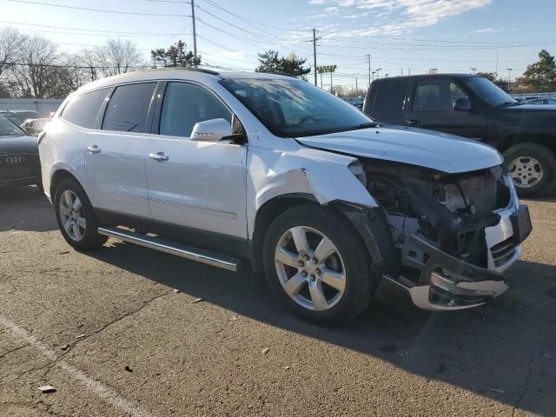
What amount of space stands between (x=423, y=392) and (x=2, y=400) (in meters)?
2.41

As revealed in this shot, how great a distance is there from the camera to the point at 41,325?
3.69 m

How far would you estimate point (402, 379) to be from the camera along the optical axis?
2830 mm

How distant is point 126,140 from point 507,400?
3.76m

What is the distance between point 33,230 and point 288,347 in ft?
16.1

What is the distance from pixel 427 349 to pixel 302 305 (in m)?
0.91

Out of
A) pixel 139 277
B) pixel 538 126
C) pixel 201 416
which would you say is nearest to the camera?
pixel 201 416

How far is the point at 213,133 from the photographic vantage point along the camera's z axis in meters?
3.62

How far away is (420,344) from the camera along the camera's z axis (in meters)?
3.21

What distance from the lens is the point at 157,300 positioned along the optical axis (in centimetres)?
409

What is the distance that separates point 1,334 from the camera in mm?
3547

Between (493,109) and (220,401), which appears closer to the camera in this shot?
(220,401)

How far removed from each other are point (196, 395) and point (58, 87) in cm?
7107

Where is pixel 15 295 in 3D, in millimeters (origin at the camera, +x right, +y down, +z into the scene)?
(-2342, 778, 4270)

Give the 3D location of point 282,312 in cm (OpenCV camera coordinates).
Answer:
(4, 82, 378)

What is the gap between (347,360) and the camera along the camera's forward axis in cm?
304

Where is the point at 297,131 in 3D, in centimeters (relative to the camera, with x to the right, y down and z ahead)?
(15, -61, 378)

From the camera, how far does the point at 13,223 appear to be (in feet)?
23.4

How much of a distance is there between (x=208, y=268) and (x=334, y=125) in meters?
1.90

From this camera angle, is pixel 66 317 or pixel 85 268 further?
pixel 85 268

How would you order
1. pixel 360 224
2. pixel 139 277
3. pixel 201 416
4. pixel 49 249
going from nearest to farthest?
pixel 201 416 → pixel 360 224 → pixel 139 277 → pixel 49 249

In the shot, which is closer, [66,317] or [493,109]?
[66,317]

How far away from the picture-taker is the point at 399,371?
2914 mm
